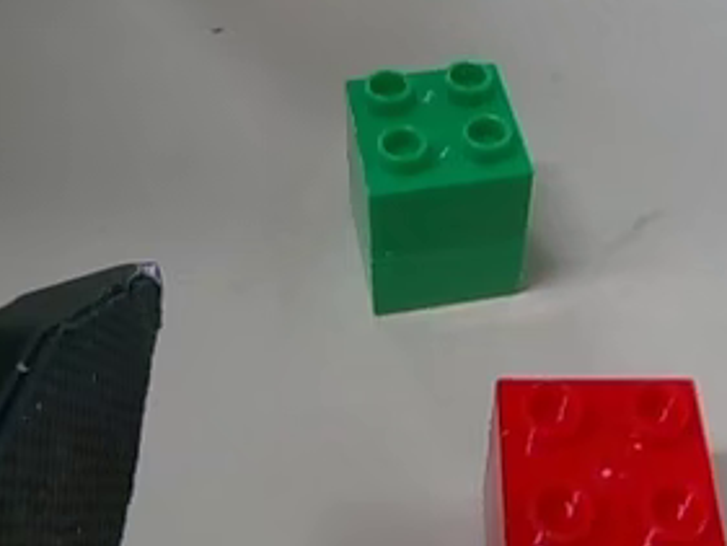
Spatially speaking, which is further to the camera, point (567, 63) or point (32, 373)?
point (567, 63)

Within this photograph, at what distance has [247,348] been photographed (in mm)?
193

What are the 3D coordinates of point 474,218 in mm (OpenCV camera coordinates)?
(20, -10, 182)

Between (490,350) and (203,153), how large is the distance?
7.7 cm

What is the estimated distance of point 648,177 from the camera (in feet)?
0.70

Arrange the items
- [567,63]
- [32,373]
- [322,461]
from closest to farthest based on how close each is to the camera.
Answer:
1. [32,373]
2. [322,461]
3. [567,63]

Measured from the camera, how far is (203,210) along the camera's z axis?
0.697 feet

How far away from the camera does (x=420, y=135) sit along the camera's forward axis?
0.18 metres

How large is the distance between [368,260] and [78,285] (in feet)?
0.34

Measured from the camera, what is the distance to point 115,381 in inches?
3.60

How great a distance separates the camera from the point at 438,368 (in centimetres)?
18.9

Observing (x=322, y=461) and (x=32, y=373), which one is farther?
(x=322, y=461)

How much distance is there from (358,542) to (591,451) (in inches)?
1.81

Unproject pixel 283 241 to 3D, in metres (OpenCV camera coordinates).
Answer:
(-0.016, -0.007, 0.207)

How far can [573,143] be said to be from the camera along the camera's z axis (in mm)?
221

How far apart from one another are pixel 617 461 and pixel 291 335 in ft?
0.24

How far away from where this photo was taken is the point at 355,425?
182mm

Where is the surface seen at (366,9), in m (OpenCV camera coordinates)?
(0.001, -0.065, 0.248)

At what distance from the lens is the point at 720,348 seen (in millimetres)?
189

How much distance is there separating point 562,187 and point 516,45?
0.145 ft

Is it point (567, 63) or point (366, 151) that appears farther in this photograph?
point (567, 63)

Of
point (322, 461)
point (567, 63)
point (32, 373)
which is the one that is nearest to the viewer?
point (32, 373)

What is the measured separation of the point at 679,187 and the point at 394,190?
7.3cm
